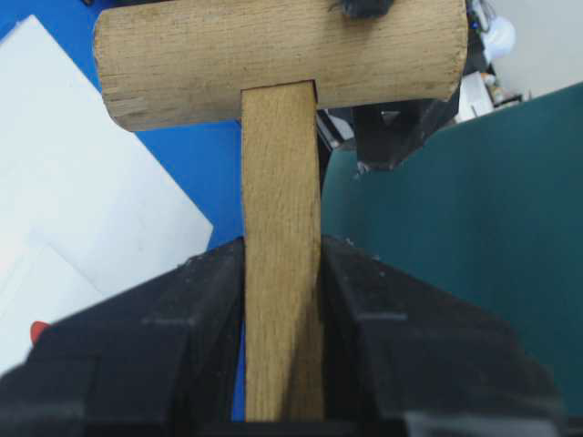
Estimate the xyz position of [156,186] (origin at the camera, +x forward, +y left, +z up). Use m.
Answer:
(0.496, 0.110, 0.034)

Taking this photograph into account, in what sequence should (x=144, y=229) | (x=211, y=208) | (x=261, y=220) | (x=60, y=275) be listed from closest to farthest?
(x=261, y=220) < (x=60, y=275) < (x=144, y=229) < (x=211, y=208)

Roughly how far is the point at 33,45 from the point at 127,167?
110 millimetres

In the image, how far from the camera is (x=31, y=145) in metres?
0.39

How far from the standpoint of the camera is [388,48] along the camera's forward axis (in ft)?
0.51

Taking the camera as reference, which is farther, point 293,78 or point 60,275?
point 60,275

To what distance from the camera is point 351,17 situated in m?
0.15

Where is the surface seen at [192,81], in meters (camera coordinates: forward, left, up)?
(0.159, 0.026, 0.039)

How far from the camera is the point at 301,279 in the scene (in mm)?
138

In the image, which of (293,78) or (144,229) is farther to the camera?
(144,229)

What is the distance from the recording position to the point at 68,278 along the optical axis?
36.1 cm

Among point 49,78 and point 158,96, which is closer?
point 158,96

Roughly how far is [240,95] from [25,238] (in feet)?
0.82

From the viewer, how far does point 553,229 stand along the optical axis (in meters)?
0.42

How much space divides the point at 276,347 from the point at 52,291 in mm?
252

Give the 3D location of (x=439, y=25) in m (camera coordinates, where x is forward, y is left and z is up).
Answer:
(0.154, -0.039, 0.053)

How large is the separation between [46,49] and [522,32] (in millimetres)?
1818

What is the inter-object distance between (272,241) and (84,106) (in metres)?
0.35

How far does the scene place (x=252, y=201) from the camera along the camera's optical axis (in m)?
0.15

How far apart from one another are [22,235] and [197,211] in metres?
0.20

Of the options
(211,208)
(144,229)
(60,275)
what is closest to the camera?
(60,275)

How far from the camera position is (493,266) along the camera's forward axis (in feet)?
1.50

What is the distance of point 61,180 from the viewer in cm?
40.2
